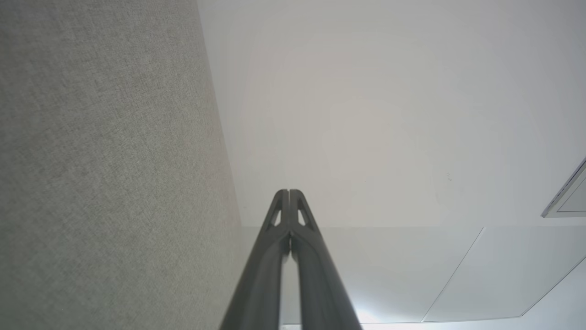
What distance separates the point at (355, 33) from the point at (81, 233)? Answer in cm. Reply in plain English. The distance from the point at (355, 33) to the point at (81, 233) is 50.3 centimetres.
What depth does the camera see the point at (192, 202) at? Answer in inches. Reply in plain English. The point at (192, 202) has a depth from the camera of 10.7 inches.
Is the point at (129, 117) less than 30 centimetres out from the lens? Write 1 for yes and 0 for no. 1
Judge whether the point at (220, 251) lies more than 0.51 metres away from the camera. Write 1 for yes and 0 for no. 0
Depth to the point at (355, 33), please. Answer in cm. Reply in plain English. The camera sees the point at (355, 33) at a depth of 43.4 centimetres.
